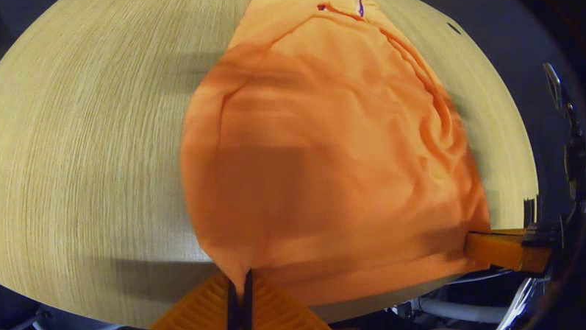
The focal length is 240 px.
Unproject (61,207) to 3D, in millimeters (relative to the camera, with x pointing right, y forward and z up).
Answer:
(-177, 113, -36)

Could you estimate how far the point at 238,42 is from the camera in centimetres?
18.8

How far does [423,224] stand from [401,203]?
0.039 metres

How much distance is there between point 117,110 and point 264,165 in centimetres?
13.1

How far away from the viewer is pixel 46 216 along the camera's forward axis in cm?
10.5

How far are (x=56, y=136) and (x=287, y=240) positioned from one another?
0.219 metres

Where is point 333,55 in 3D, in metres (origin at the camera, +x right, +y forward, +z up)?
(0.048, 0.218, 0.127)

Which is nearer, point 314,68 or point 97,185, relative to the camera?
point 97,185

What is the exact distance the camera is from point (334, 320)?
154mm

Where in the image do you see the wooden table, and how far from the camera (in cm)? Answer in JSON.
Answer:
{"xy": [78, 149], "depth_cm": 12.8}

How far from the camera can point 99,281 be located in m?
0.109

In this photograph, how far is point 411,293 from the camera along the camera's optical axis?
0.600 ft

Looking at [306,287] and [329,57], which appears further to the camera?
[329,57]

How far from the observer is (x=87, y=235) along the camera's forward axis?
0.115 metres

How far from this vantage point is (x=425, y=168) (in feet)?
0.672

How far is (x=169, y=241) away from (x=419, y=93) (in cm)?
30.0

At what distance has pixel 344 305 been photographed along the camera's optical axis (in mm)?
159

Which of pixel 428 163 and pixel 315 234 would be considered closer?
pixel 315 234

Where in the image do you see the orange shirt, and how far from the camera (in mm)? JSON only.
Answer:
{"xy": [327, 157], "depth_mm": 180}
